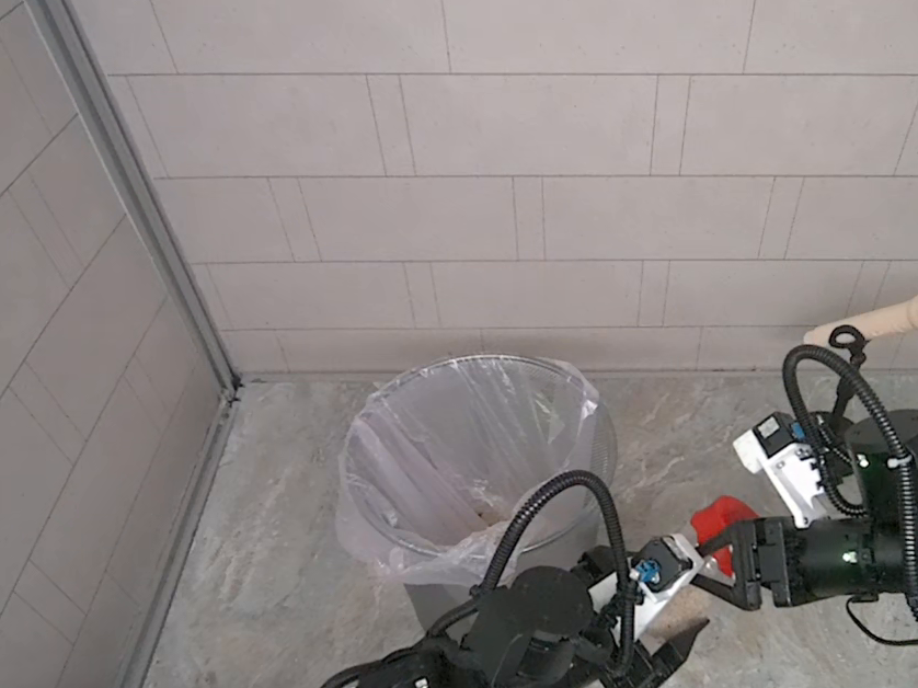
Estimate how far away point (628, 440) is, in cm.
115.4
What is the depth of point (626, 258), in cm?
112.0
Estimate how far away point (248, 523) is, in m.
1.052
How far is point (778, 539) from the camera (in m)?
0.582
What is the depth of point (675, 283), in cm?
114.8
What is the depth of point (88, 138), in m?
0.927
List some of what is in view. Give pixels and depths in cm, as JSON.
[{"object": "clear plastic bin liner", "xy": [436, 458], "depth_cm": 88.9}]
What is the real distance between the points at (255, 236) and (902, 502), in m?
0.902
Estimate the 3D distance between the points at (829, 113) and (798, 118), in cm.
3.6
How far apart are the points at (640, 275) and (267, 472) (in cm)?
58.3
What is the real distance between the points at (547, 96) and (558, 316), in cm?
32.8
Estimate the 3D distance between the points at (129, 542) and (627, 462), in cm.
63.6
